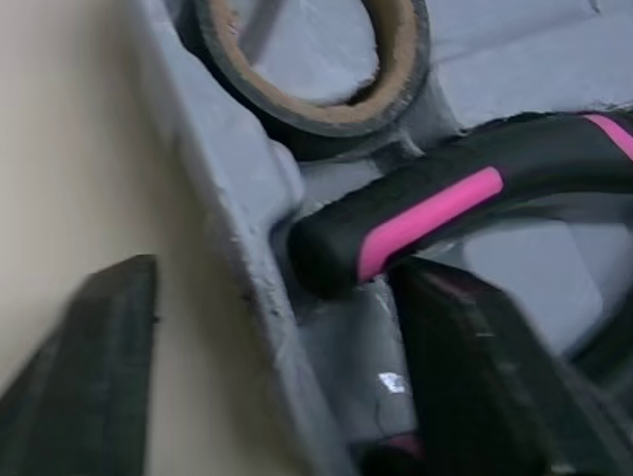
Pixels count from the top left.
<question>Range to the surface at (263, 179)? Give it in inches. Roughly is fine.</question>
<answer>4 in.</answer>
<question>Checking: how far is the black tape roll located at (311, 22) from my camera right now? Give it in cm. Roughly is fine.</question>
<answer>10 cm.</answer>
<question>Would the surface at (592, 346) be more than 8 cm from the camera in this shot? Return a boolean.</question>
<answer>True</answer>
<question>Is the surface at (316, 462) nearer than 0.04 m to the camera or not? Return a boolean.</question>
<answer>False</answer>
